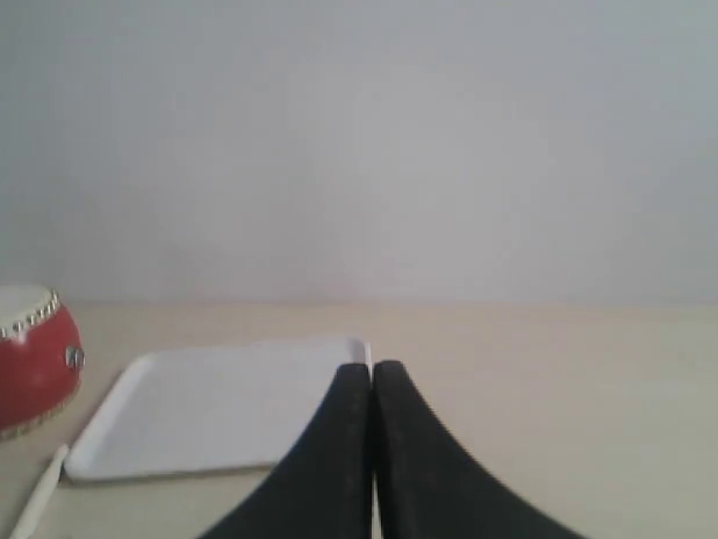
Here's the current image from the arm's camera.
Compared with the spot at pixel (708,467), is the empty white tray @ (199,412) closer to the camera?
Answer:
No
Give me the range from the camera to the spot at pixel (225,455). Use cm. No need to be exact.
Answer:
49
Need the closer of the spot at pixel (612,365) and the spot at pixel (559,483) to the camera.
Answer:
spot at pixel (559,483)
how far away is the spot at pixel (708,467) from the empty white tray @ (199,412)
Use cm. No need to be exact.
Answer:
43
